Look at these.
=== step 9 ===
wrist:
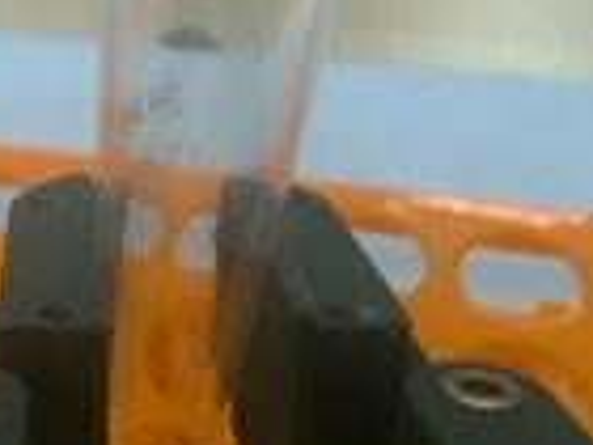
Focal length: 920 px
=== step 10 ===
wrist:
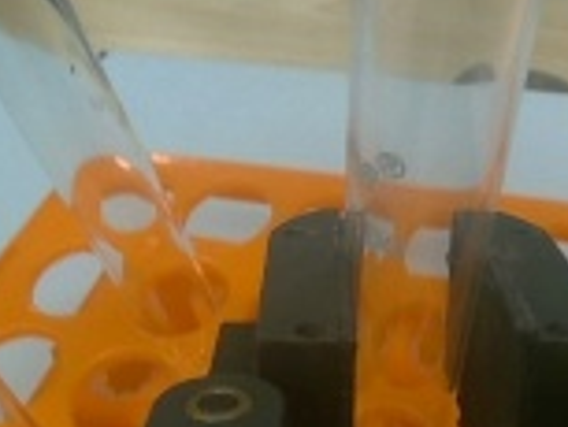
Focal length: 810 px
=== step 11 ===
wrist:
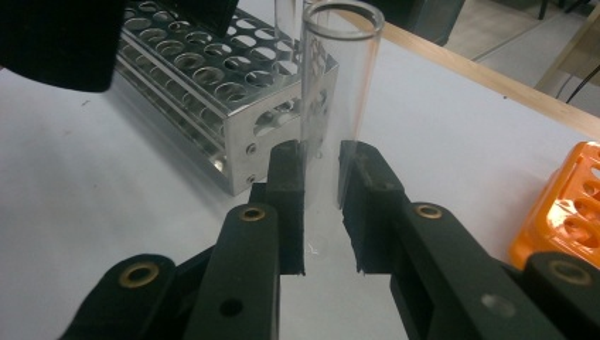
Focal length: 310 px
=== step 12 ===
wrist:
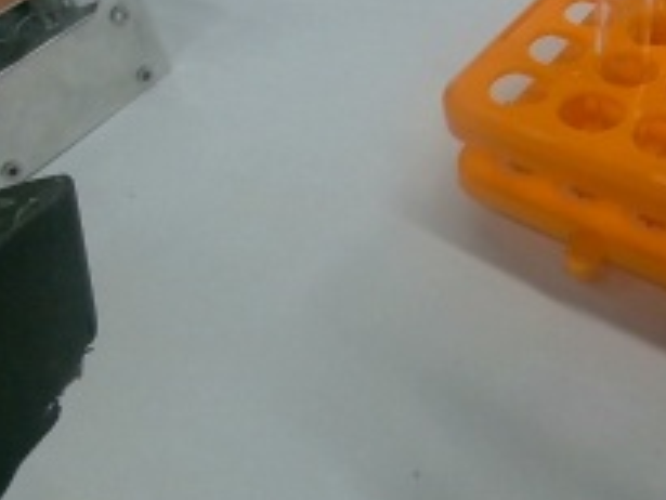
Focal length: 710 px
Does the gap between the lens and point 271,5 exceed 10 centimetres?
yes

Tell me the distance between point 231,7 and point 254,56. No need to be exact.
around 5 centimetres

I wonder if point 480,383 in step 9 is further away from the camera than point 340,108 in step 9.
no

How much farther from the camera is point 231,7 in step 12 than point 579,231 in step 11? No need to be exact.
18 centimetres

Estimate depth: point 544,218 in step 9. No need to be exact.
around 16 centimetres

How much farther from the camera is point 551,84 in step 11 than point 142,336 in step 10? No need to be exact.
112 centimetres

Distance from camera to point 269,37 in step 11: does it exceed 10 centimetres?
yes

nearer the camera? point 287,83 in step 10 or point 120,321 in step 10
point 120,321 in step 10

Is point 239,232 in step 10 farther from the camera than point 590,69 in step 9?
no

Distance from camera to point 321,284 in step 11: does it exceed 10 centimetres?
yes

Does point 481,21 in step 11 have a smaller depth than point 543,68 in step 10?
no

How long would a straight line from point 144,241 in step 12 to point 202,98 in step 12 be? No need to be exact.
around 8 centimetres

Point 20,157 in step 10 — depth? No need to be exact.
around 28 centimetres

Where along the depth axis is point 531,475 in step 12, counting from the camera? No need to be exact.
around 18 centimetres

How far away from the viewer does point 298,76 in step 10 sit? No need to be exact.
around 29 centimetres

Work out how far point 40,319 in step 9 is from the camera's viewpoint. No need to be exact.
around 7 centimetres

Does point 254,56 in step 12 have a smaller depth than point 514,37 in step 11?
yes

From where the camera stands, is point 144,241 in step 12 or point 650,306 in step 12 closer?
point 650,306 in step 12

